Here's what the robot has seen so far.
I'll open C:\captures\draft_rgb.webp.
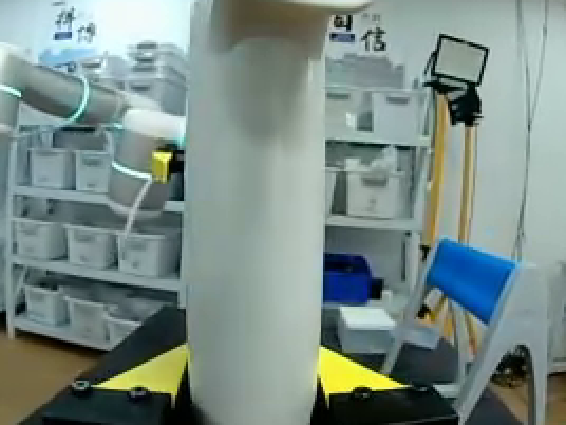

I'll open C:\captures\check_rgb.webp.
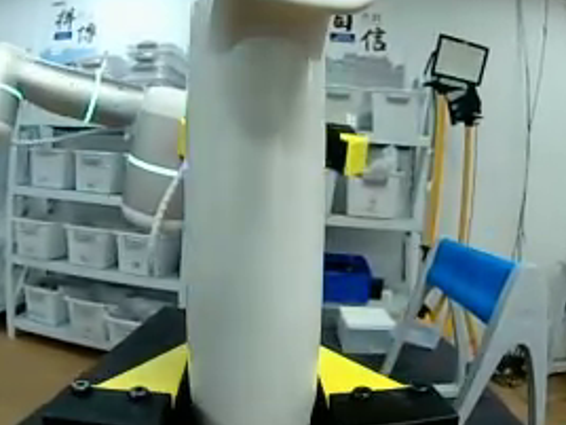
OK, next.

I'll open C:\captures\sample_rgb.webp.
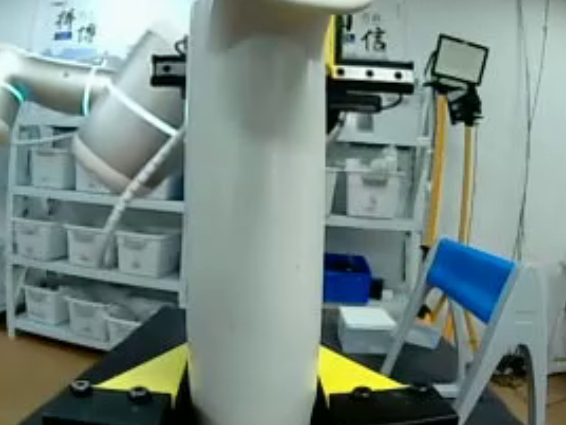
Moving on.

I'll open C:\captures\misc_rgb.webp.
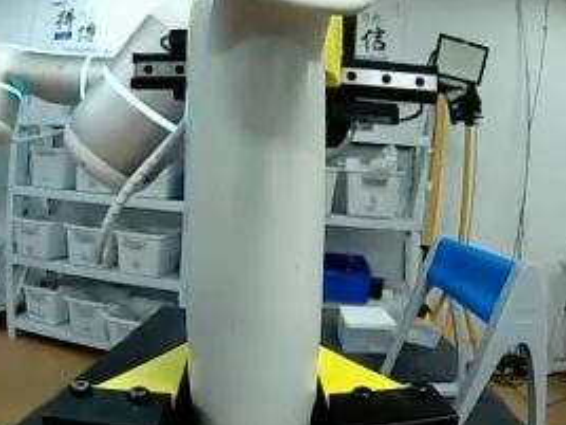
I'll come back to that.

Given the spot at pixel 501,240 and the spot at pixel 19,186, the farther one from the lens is the spot at pixel 501,240.
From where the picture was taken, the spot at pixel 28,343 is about 2.3 metres away.
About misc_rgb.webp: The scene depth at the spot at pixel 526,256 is 2.7 metres.
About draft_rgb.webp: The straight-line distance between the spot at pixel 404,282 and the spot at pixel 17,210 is 2.6 metres.
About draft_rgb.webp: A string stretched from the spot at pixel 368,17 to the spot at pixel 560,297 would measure 2.3 metres.
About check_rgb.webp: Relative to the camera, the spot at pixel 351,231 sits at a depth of 2.7 metres.
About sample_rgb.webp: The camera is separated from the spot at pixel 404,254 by 2.6 metres.
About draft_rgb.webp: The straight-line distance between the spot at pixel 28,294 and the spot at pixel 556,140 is 3.6 metres.
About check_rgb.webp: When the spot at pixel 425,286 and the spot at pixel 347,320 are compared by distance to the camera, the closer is the spot at pixel 425,286.
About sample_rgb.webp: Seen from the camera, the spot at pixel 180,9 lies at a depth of 2.7 metres.
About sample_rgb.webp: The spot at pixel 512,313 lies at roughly 0.4 metres from the camera.
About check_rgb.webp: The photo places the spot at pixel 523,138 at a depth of 2.6 metres.
